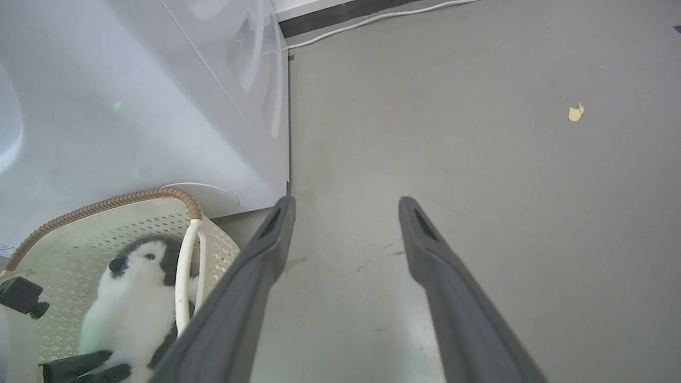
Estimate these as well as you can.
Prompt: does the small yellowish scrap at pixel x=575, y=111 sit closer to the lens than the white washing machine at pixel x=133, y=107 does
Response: no

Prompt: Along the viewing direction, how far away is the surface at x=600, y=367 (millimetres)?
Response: Close to 265 millimetres.

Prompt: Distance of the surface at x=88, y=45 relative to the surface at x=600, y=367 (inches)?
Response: roughly 22.3 inches

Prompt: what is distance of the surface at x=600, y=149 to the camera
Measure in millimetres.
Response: I'd estimate 382 millimetres.

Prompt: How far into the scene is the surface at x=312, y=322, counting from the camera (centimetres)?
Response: It's 35.2 centimetres away.

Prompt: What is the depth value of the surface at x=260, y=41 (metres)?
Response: Somewhere near 0.469 metres.

